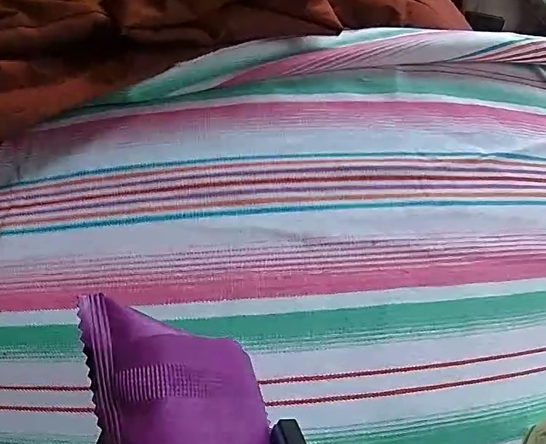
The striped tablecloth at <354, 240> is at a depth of 177 millimetres.
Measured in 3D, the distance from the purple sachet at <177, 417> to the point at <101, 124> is 170 millimetres.
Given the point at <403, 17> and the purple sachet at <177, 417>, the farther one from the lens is the point at <403, 17>.
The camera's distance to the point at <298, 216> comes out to 183 millimetres.
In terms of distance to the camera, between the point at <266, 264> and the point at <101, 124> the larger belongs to the point at <101, 124>.
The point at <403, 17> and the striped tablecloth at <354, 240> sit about 304 millimetres from each other.
